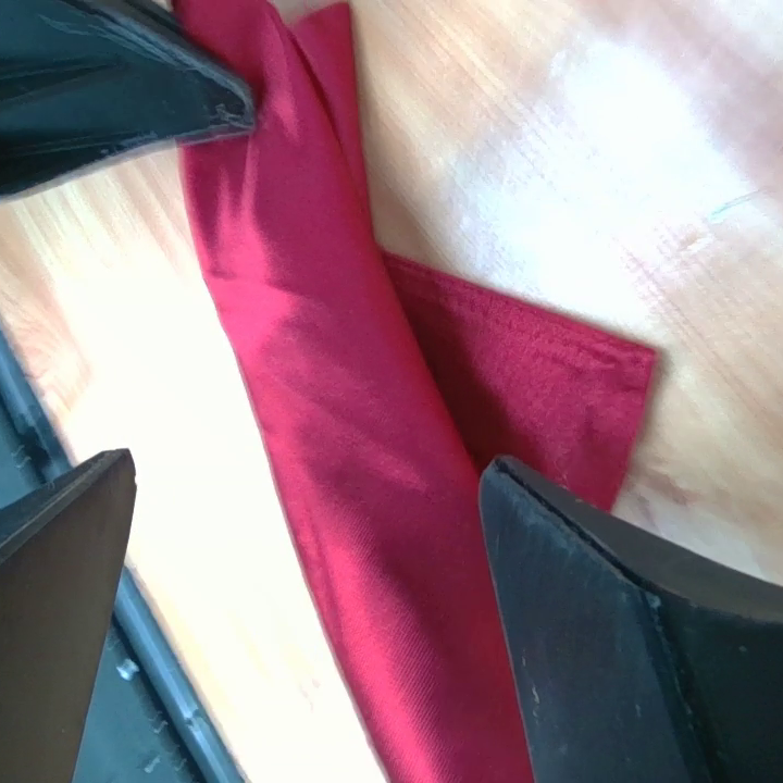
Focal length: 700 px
<question>how far r the fingers from the red cloth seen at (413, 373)
Measure in cm. Return JSON.</question>
<answer>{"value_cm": 3.7}</answer>
